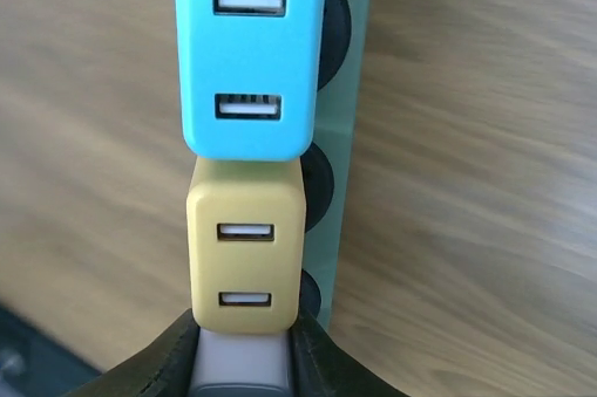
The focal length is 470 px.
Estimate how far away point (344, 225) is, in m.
0.208
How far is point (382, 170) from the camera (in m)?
0.186
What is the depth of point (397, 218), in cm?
19.4
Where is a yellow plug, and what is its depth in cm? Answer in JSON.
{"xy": [244, 205], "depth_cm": 9.4}
